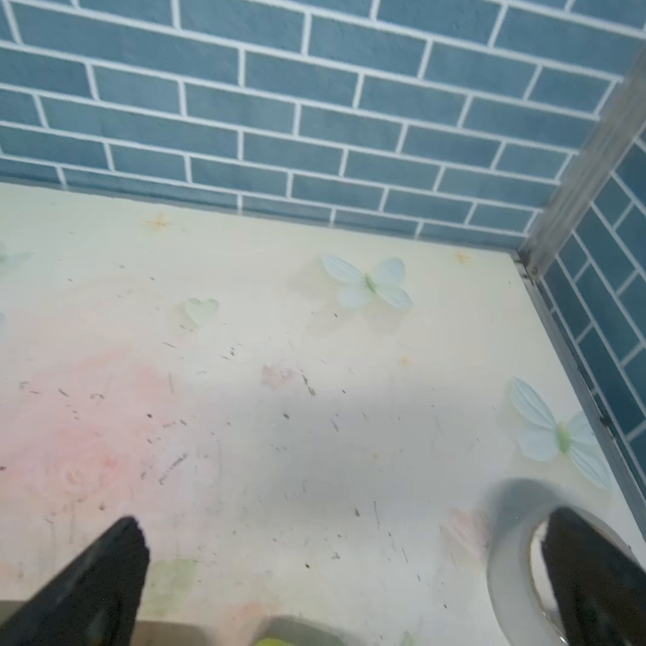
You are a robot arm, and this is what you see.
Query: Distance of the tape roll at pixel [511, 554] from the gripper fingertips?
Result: 28.9cm
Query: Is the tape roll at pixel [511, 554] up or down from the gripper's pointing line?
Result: down
